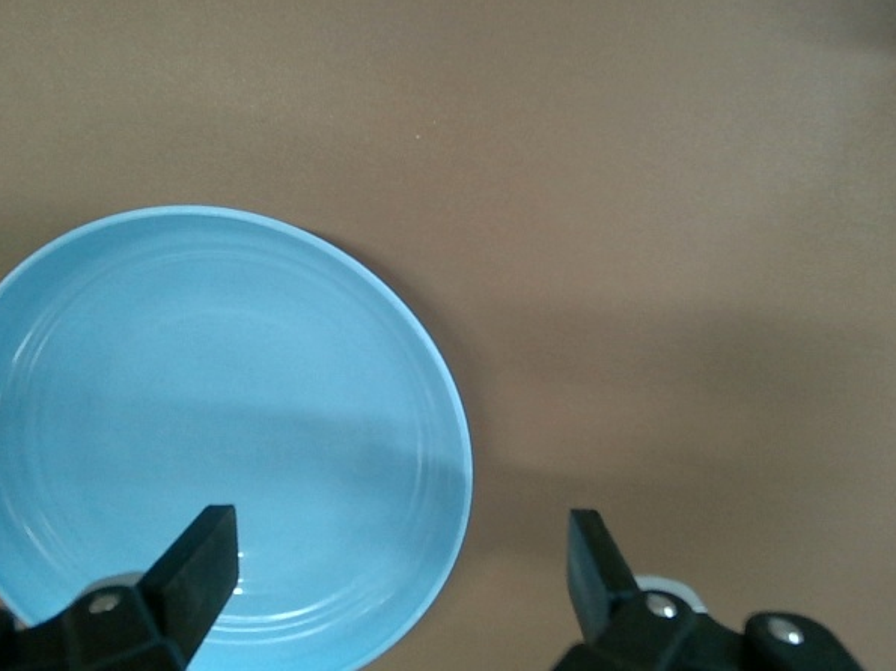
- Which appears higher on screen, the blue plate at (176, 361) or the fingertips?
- In the image, the blue plate at (176, 361) appears higher than the fingertips.
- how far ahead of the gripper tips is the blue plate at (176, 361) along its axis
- About 7.2 cm along the axis.
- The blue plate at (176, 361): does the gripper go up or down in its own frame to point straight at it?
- The gripper should go up.
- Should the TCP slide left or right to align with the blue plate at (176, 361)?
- Pretty sure it's left.
